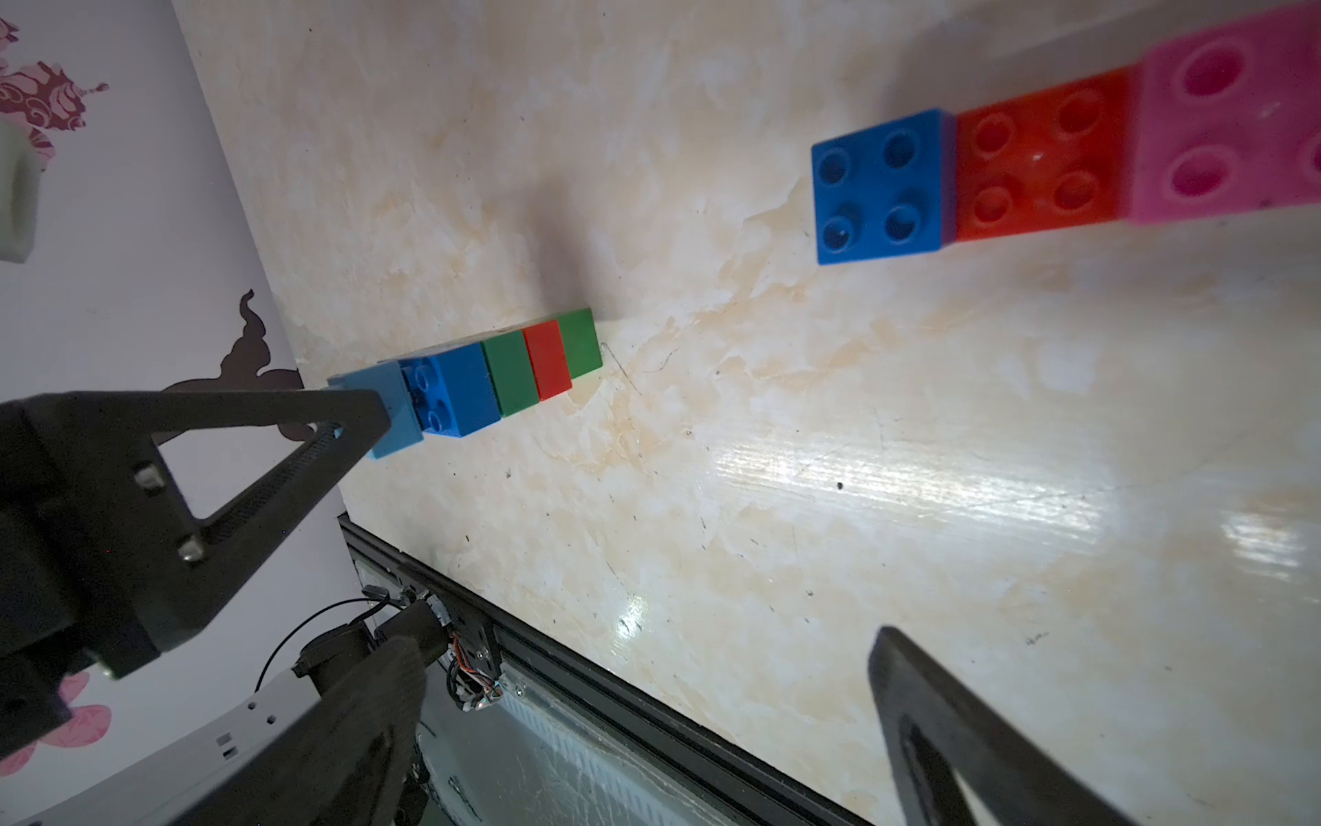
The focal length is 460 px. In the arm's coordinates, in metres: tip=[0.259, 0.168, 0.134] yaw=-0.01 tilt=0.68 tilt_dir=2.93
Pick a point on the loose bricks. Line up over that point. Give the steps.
Loose bricks: at (1036, 173)
Where the gripper would land: (844, 445)
Error right in the picture ≈ 0.041 m
Error up in the picture ≈ 0.090 m
Picture right, in the arm's axes = (cos(yaw), sin(yaw)) = (cos(-0.01), sin(-0.01)) = (1.000, -0.010)
Picture up, in the arm's axes = (-sin(yaw), cos(yaw)) = (0.010, 1.000)
Move = error right × picture right + error up × picture up = 0.041 × (1.000, -0.010) + 0.090 × (0.010, 1.000) = (0.042, 0.090) m
Goal = tip + move = (0.259, 0.168) + (0.042, 0.090) = (0.301, 0.258) m
Distance to move = √(0.042² + 0.090²) = 0.099 m
Lined up before the move (within 0.02 m)? 0.099 ≥ 0.02, so no
